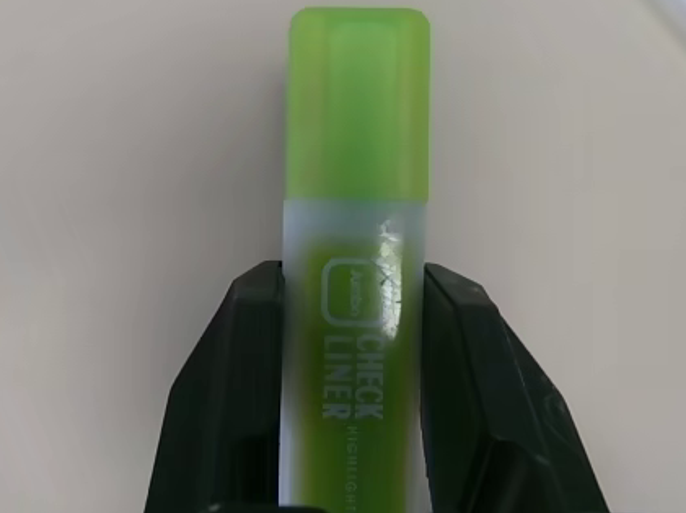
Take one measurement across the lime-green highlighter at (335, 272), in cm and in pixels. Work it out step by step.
Actual size: about 2.3 cm
Edge pixels: (284, 271), (421, 274)
Apparent size = sqrt((421 - 284)^2 + (274 - 271)^2) = 137 px
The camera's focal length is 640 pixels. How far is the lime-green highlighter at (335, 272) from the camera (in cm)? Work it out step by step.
Depth = focal length * actual size / apparent size = 640 * 2.3 / 137 = 10.7 cm
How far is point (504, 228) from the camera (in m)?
0.14
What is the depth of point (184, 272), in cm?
14.9
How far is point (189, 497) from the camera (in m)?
0.07
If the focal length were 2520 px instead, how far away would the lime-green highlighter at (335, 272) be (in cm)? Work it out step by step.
Depth = focal length * actual size / apparent size = 2520 * 2.3 / 137 = 42.3 cm
